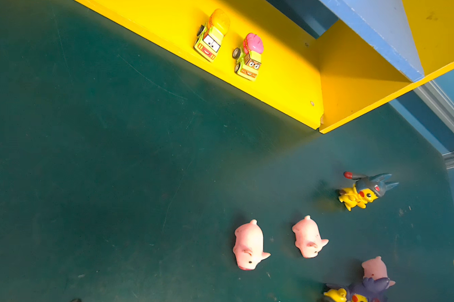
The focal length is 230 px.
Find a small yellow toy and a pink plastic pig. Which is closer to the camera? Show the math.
Small yellow toy: at (212, 33), depth ~ 26.7 cm
Pink plastic pig: at (248, 247), depth ~ 23.6 cm
Depths: 23.6 < 26.7
Closer to the camera: pink plastic pig
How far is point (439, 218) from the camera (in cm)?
54.0
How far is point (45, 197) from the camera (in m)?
0.183
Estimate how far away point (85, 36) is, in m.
0.234
